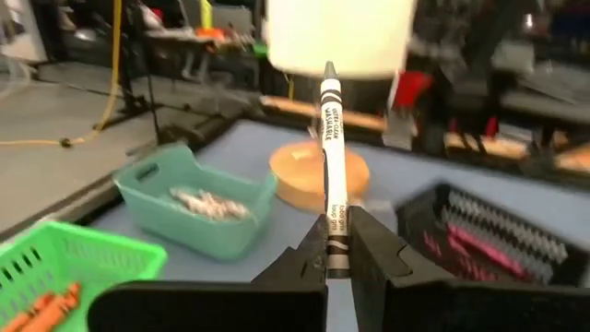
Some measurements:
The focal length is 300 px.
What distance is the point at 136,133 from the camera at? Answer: 91.1 inches.
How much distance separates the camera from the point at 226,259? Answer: 11.6 inches.
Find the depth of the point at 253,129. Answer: 22.5 inches.
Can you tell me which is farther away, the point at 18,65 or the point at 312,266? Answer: The point at 18,65.
